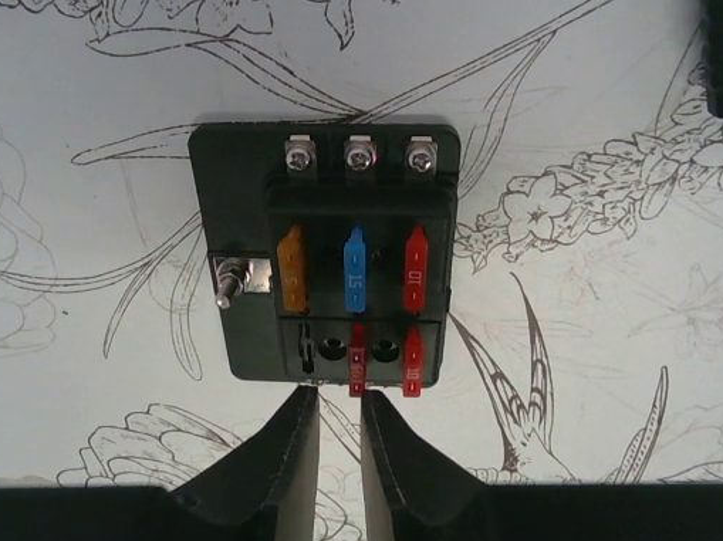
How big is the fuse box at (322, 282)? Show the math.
Actual span ≈ 7.2 cm
Opposite edges: (322, 381), (324, 124)
Span in the image = √((324 - 322)² + (381 - 124)²) = 257 px
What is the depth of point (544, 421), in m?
0.197
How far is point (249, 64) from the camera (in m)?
0.136
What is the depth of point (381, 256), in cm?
14.0
